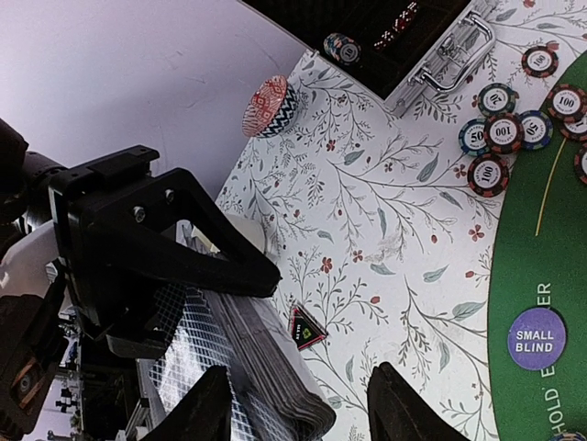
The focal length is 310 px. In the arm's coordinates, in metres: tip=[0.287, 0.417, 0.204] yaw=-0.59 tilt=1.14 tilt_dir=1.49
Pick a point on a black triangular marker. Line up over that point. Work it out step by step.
Black triangular marker: at (308, 333)
Spot straight below the gripper: (299, 379)
Offset right in the picture ~ -0.187 m (as if seen from straight overhead; perspective puts the point's pixel right of the landing spot)
Offset up in the picture ~ 0.047 m
Picture right, in the arm's axes = (cos(yaw), sin(yaw)) = (cos(-0.59), sin(-0.59)) = (0.831, -0.556)
Picture up, in the arm's axes = (-sin(yaw), cos(yaw)) = (0.556, 0.831)
Move = offset right * picture right + offset up * picture up = -0.187 * (0.831, -0.556) + 0.047 * (0.556, 0.831) = (-0.129, 0.143) m
New position = tip + move = (0.287, 0.417) + (-0.129, 0.143) = (0.158, 0.560) m
Length of the move = sqrt((-0.129)**2 + 0.143**2) = 0.193 m
Already lined up (within 0.02 m)? 0.193 >= 0.02, so no
